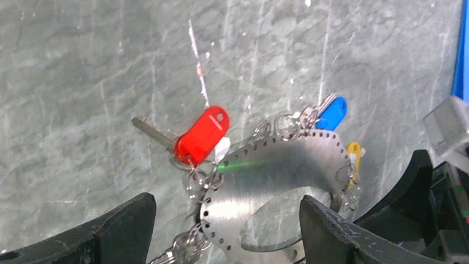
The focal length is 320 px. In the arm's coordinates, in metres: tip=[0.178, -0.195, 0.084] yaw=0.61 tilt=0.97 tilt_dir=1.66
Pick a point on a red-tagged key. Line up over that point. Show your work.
Red-tagged key: at (200, 135)
Going straight down, the gripper lands at: (163, 179)
Error right in the picture ~ 0.023 m
Error up in the picture ~ 0.029 m
Picture right, in the arm's axes = (cos(yaw), sin(yaw)) = (cos(0.61), sin(0.61)) = (0.820, 0.573)
Picture up, in the arm's axes = (-sin(yaw), cos(yaw)) = (-0.573, 0.820)
Move = error right * picture right + error up * picture up = 0.023 * (0.820, 0.573) + 0.029 * (-0.573, 0.820) = (0.002, 0.037) m
New position = tip + move = (0.178, -0.195) + (0.002, 0.037) = (0.180, -0.158) m
Distance to move = sqrt(0.002**2 + 0.037**2) = 0.037 m
Lined up before moving (within 0.02 m)? 0.037 >= 0.02, so no
